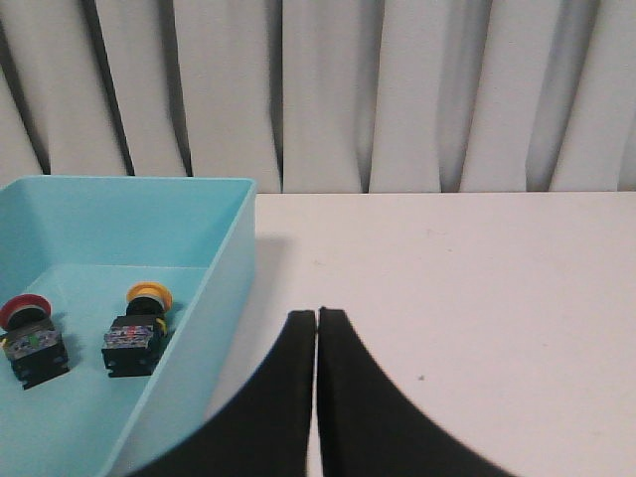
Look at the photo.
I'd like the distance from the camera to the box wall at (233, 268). 39.6 cm
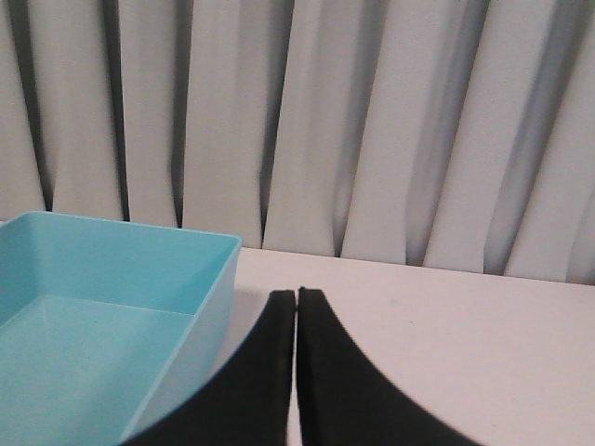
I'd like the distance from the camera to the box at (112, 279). 51.1 cm
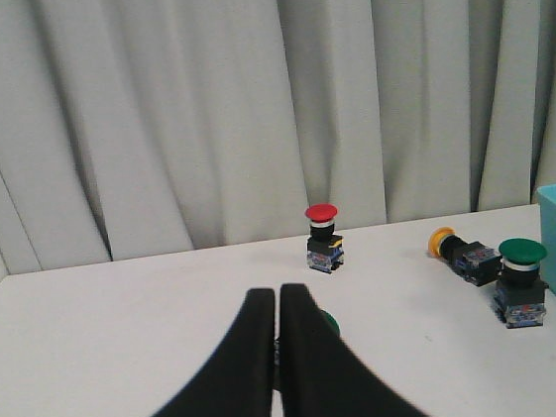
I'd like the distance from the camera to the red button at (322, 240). 56.6 cm
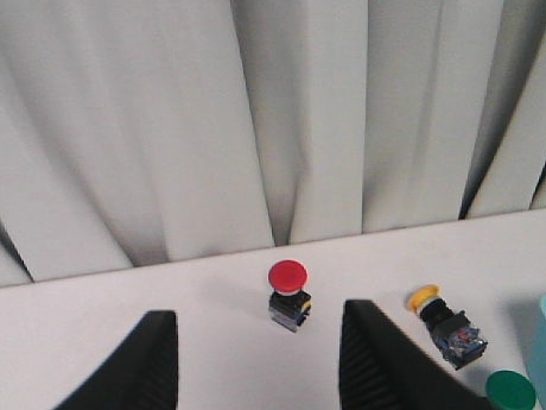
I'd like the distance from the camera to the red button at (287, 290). 55.9 cm
